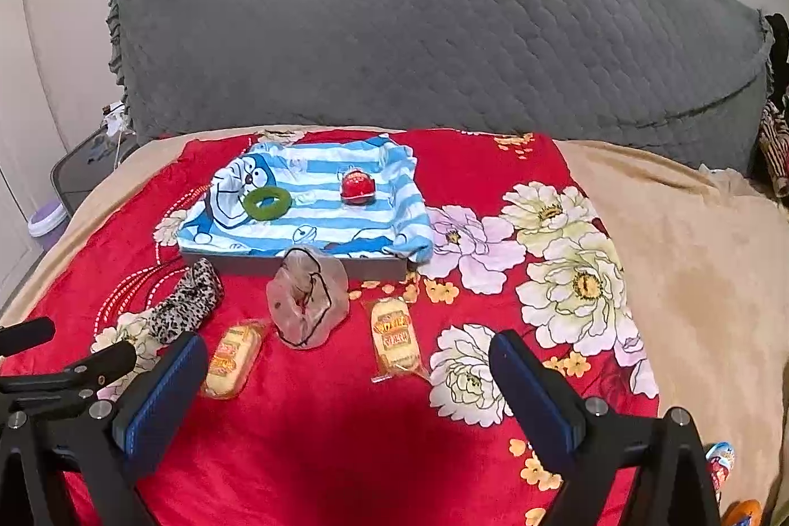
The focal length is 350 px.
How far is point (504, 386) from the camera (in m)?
0.094
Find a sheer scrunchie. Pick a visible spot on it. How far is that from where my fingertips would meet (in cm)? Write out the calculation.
Where the fingertips would meet: pixel (354, 329), depth ≈ 12.9 cm
Sheer scrunchie: pixel (306, 297), depth ≈ 35.8 cm
Forward = object depth - fingertip depth = 35.8 - 12.9 = 22.9 cm
Right of the fingertips ≈ -4.8 cm
Down from the fingertips ≈ 3.1 cm
Distance = √(forward² + right² + down²) = √(22.9² + (-4.8)² + 3.1²) = 23.6 cm
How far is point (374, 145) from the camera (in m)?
0.552
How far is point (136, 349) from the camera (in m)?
0.339
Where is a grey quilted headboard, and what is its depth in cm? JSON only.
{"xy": [411, 26], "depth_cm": 64.2}
